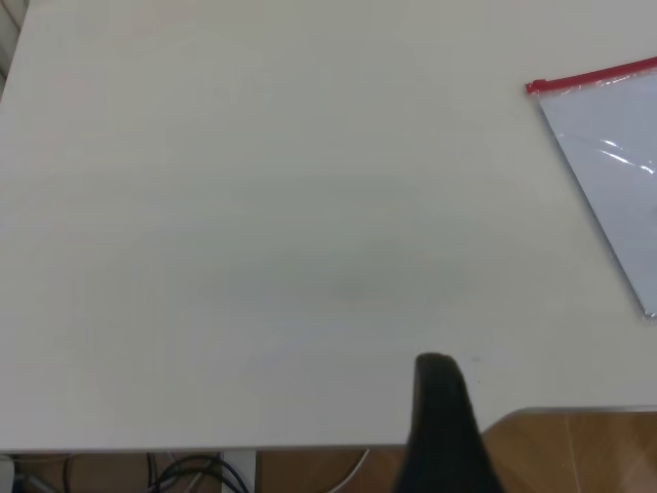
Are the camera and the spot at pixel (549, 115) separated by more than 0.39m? Yes.
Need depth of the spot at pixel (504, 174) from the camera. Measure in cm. Around 54cm.
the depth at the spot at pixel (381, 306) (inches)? Around 19in.
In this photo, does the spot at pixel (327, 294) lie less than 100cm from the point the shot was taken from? Yes.
